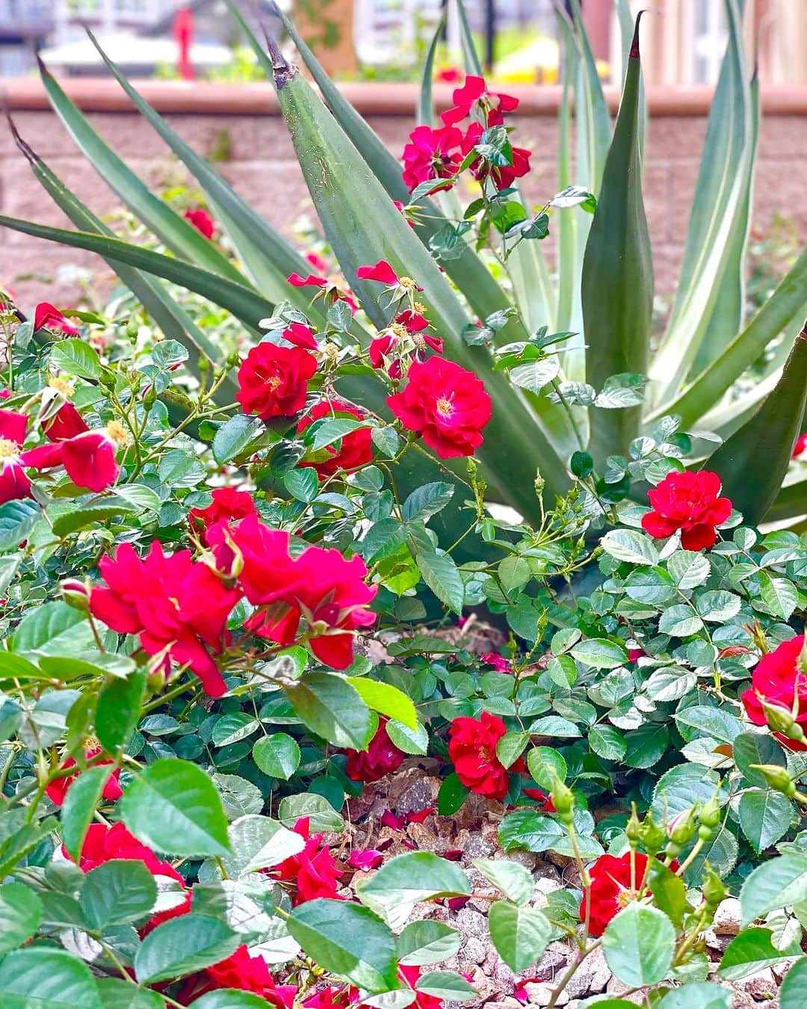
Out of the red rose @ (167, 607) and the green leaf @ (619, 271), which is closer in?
The red rose is closer to the camera.

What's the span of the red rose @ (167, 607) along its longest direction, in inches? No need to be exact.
Around 3 in, longest side.

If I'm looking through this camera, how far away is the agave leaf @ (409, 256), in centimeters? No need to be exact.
Around 127 cm.

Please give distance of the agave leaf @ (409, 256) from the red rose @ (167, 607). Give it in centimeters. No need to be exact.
It's about 54 cm.

